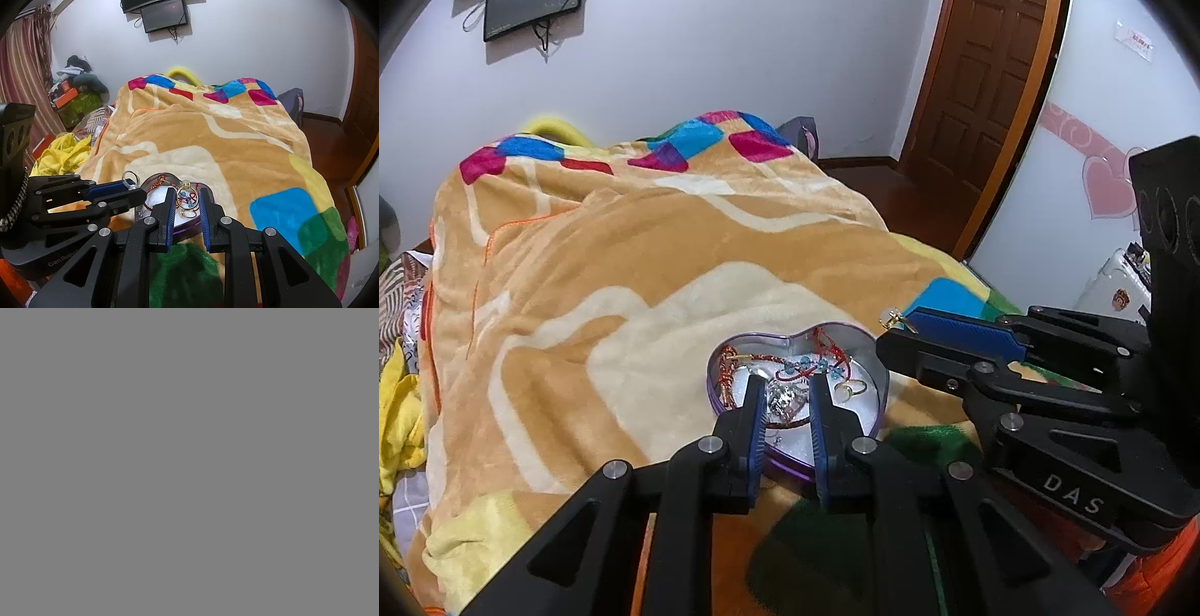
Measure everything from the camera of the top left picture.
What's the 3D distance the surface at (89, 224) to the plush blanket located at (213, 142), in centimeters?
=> about 23.6 cm
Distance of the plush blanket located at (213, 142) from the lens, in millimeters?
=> about 269 mm
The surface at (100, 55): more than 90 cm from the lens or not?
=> yes
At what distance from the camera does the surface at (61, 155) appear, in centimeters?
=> about 47.6 cm
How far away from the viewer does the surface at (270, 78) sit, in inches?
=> about 42.6 in
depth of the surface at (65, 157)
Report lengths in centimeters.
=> about 45.6 cm
